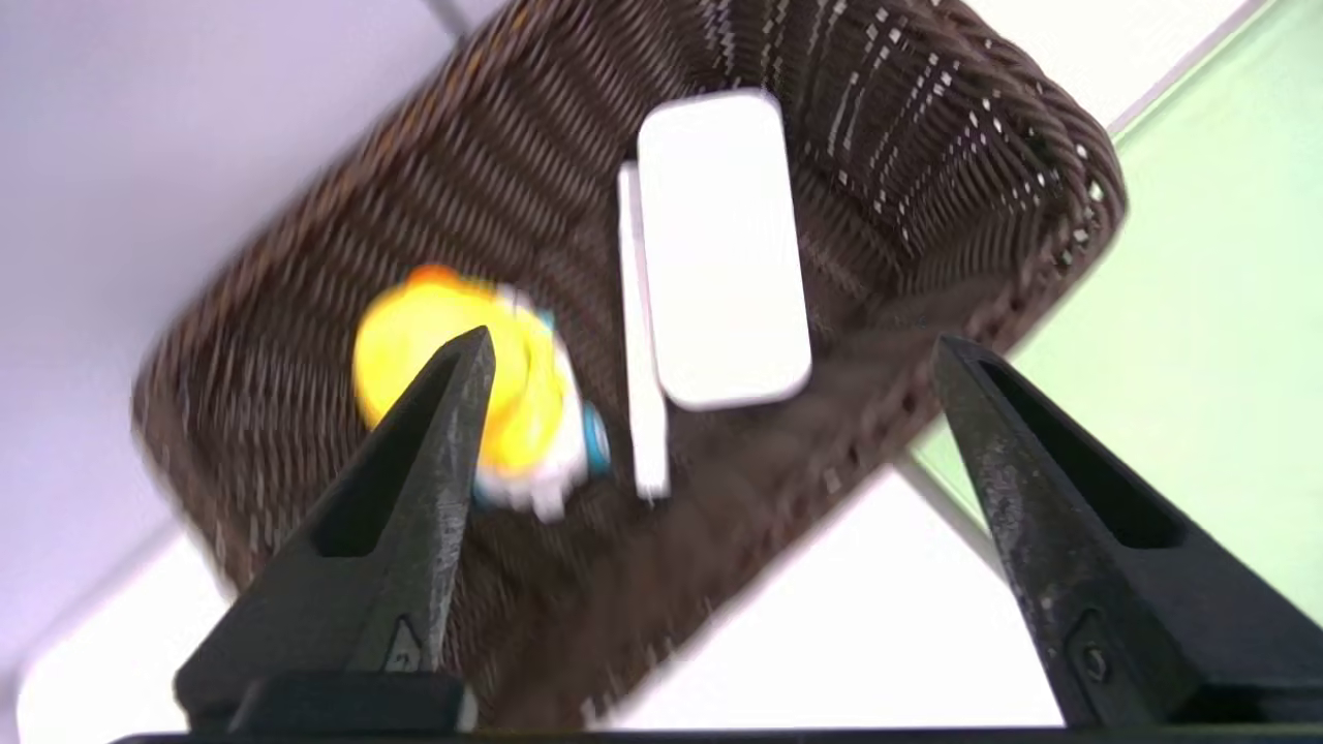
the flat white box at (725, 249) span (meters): 0.132
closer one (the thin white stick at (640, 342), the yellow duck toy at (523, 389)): yellow duck toy
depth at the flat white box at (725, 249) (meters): 0.268
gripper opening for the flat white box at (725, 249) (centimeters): 6.1
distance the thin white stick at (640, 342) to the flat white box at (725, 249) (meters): 0.054
